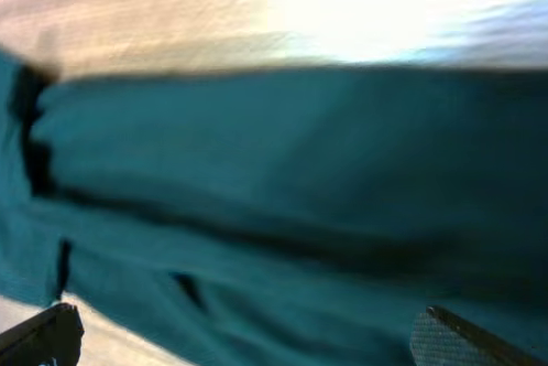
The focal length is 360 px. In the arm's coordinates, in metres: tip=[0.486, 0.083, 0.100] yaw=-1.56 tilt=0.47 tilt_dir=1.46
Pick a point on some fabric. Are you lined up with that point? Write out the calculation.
Fabric: pixel (316, 161)
Where the gripper would land: (337, 199)
Gap right in the image ≈ -0.012 m
Gap up in the image ≈ 0.018 m
Image right, in the arm's axes = (cos(yaw), sin(yaw)) = (cos(-1.56), sin(-1.56)) = (0.011, -1.000)
Image up, in the arm's axes = (-sin(yaw), cos(yaw)) = (1.000, 0.011)
Move = gap right · image right + gap up · image up = -0.012 · (0.011, -1.000) + 0.018 · (1.000, 0.011) = (0.018, 0.012) m
New position = tip + move = (0.486, 0.083) + (0.018, 0.012) = (0.504, 0.095) m
Distance to move = √(0.018² + 0.012²) = 0.022 m
Lined up (within 0.02 m)? 0.022 ≥ 0.02, so no
